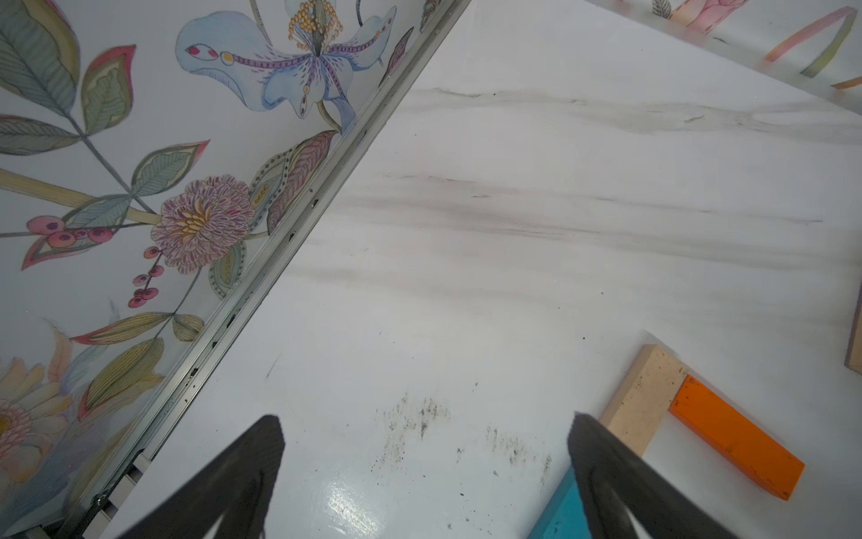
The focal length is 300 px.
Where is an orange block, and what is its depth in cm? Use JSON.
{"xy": [734, 436], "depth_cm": 22.1}
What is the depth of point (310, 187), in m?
0.353
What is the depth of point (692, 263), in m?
0.265
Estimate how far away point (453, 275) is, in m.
0.272
